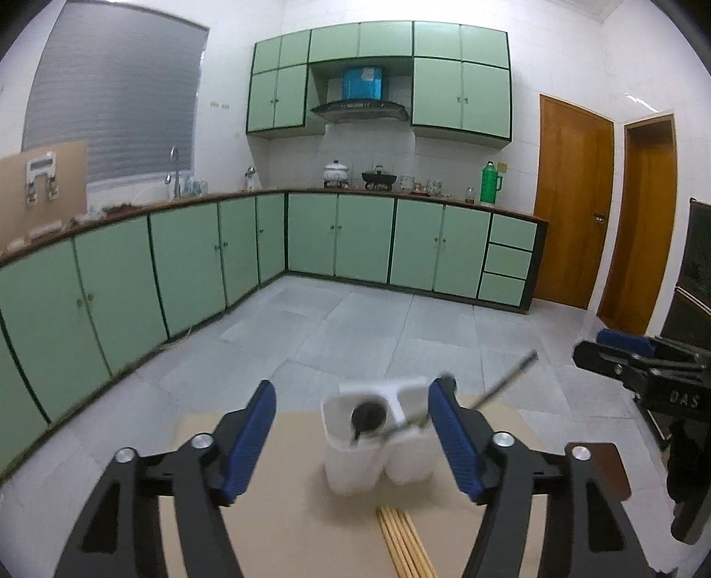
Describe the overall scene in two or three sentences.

A kitchen with light green cabinets along two walls, a dark-edged countertop and a grey tile floor is seen from behind a pair of black and blue gripper fingers. In the foreground, a white two-compartment holder with utensils and several thin wooden sticks rest on a beige surface. Wooden doors stand on the right, and part of another black robotic device is visible at the right edge.

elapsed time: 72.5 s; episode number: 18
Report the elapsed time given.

The elapsed time is 72.5 s.

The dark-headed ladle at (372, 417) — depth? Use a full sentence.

The dark-headed ladle at (372, 417) is at a depth of 0.27 metres.

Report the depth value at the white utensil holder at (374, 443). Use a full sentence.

The white utensil holder at (374, 443) has a depth from the camera of 0.23 metres.

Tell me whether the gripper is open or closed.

The gripper is open.

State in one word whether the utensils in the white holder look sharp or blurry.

Blurry

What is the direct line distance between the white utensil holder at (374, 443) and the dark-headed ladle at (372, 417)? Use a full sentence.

distance from the white utensil holder at (374, 443) to the dark-headed ladle at (372, 417) is roughly 0.04 metres

